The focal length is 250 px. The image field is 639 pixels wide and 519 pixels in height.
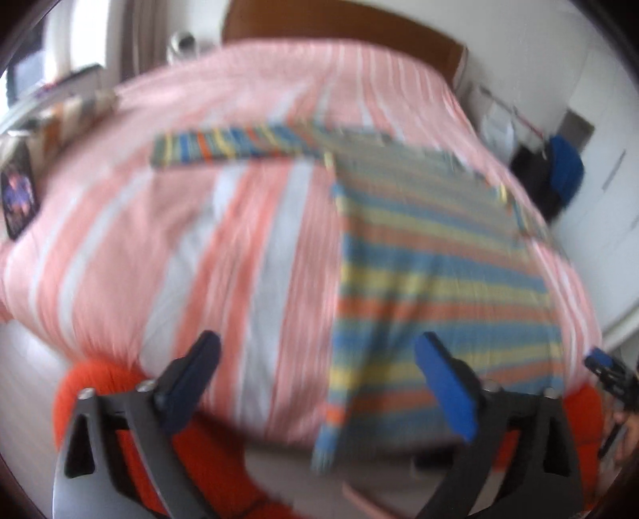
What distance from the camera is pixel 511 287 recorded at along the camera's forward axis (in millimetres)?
239

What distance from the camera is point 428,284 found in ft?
0.692

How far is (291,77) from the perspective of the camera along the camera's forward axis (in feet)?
2.214

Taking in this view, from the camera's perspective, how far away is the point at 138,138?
0.894ft

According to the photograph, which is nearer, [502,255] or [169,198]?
[169,198]

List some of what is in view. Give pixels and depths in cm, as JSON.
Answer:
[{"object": "pink-and-white striped bed", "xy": [248, 248], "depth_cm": 19.6}]

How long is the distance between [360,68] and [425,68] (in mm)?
508

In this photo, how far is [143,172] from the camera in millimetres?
227

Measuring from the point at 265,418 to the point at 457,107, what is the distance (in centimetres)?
172.7

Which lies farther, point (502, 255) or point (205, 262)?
point (502, 255)

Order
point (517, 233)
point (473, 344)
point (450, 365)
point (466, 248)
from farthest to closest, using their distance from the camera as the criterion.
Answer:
point (517, 233), point (466, 248), point (473, 344), point (450, 365)

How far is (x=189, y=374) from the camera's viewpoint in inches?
2.81

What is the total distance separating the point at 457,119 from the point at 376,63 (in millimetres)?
585

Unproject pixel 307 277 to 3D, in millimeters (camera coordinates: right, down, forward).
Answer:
(-8, 11, 192)

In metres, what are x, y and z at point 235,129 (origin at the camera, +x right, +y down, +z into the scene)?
(-0.126, -0.207, 0.324)

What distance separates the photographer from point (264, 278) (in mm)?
184

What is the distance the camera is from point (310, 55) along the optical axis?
1087mm

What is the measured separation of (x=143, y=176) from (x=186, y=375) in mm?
261
